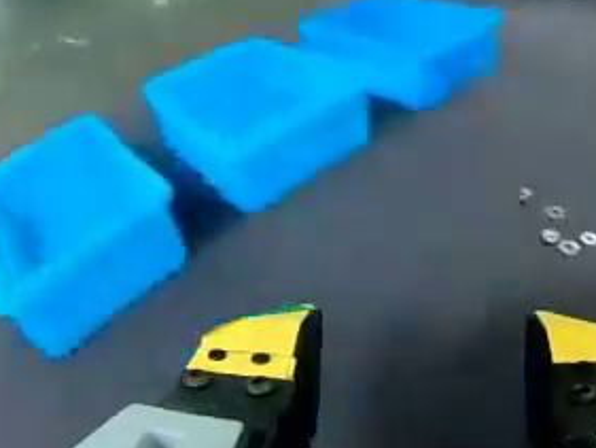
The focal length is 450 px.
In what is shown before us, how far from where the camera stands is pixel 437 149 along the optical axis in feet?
0.958

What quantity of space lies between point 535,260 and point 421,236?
63 mm

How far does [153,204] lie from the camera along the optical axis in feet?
0.733

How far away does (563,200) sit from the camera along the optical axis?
0.228m

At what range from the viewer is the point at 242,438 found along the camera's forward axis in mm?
70

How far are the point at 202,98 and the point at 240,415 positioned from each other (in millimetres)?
342

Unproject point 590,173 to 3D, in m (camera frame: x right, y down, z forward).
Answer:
(0.180, -0.026, 0.237)

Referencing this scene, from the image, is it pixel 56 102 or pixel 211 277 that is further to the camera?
pixel 56 102

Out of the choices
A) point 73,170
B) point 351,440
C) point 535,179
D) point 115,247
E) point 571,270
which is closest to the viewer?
point 351,440

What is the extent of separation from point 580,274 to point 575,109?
0.175 m

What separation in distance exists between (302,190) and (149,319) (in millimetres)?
127

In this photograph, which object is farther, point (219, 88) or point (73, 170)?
point (219, 88)

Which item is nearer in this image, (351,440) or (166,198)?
(351,440)

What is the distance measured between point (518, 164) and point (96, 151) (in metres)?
0.298

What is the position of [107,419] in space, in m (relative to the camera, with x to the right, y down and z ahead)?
(-0.097, 0.096, 0.190)

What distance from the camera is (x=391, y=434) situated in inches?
6.37

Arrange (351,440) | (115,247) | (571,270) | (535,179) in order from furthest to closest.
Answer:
(535,179)
(115,247)
(571,270)
(351,440)

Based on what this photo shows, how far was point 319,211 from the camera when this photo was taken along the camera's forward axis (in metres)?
0.272

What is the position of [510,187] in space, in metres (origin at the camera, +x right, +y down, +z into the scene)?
(0.126, -0.019, 0.247)

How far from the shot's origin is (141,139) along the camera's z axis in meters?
0.397

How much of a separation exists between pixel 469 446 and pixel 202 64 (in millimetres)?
340

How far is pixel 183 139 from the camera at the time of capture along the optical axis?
0.306 m

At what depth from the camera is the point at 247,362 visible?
0.093m
